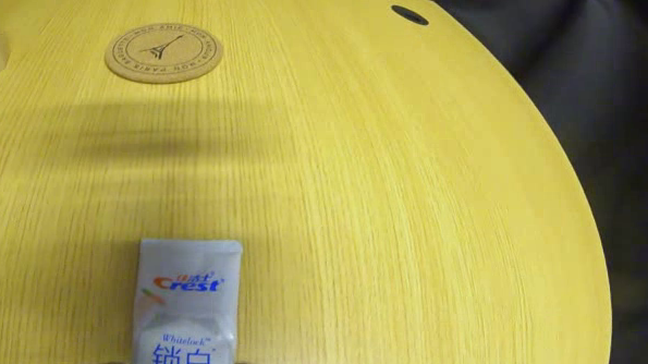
Input: I'd like the distance from the camera to pixel (x=303, y=128). Report lengths in meters.
Output: 0.229 m
Input: I'd like the distance from the camera to pixel (x=246, y=243). Report lengths in meters.
Output: 0.167 m
Input: I'd like the distance from the camera to pixel (x=455, y=88). Report lengths in meters.
Output: 0.348 m
Input: I'd like the distance from the camera to pixel (x=243, y=361). Report lengths in meters.
Output: 0.133 m
